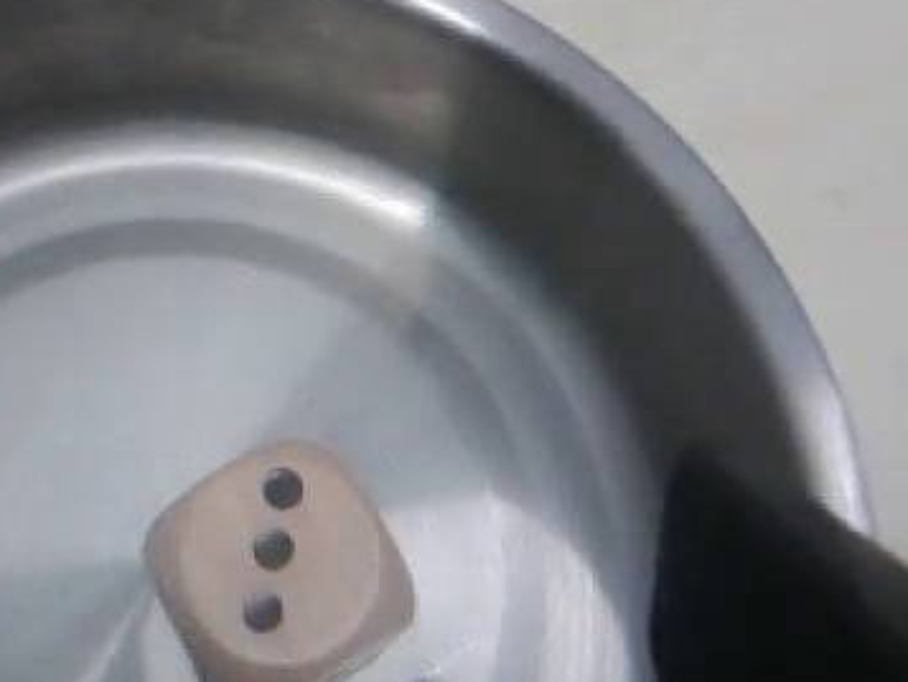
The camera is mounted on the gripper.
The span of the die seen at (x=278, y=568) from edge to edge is 3 cm.
